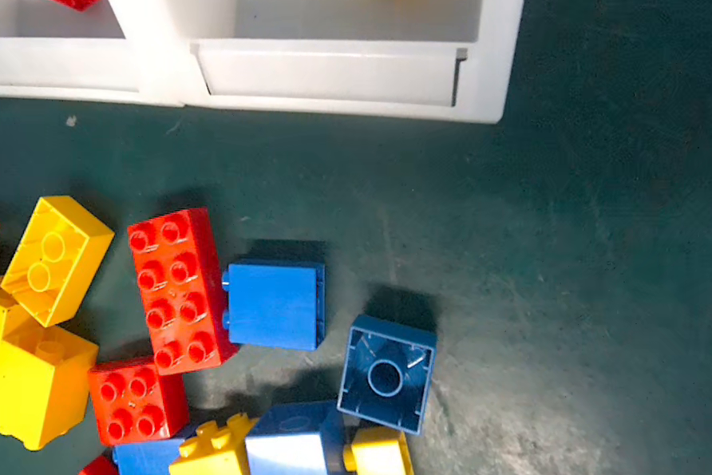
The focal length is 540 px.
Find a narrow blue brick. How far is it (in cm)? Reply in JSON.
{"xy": [272, 288], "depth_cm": 22.5}
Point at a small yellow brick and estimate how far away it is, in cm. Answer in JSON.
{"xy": [208, 468], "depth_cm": 21.8}
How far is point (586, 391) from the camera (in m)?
0.202
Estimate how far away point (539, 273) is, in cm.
20.5
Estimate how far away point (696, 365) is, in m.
0.190
